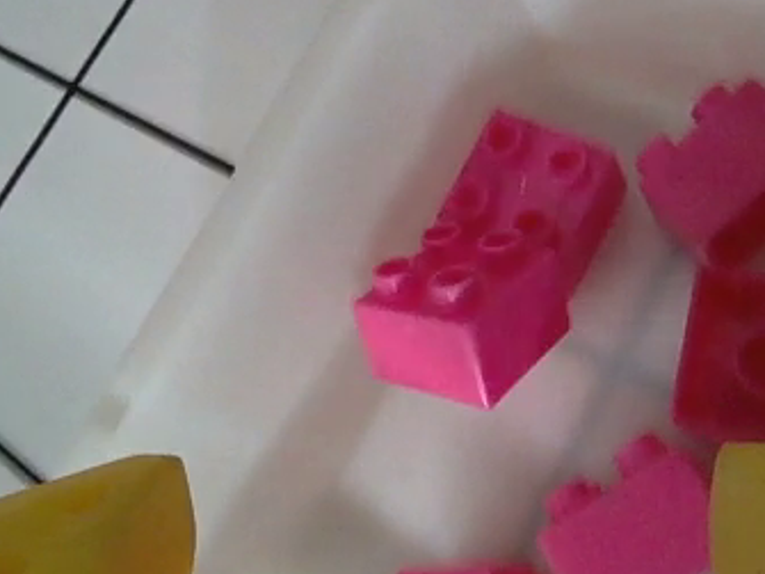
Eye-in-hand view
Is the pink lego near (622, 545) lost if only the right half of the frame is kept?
no
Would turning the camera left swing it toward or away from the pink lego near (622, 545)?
away from
